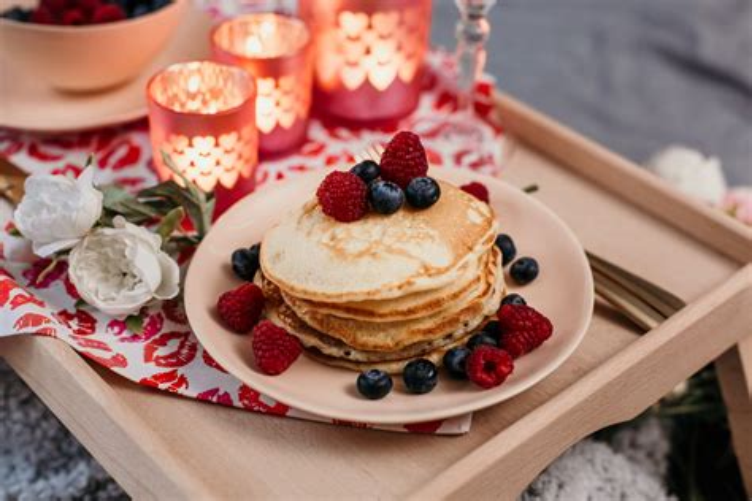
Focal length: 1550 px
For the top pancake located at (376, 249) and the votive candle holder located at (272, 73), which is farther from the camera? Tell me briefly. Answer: The more distant is the votive candle holder.
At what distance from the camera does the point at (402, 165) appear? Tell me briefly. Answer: Around 0.786 meters.
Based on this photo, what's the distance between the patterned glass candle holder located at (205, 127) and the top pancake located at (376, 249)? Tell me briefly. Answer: I'd say 0.159 meters.
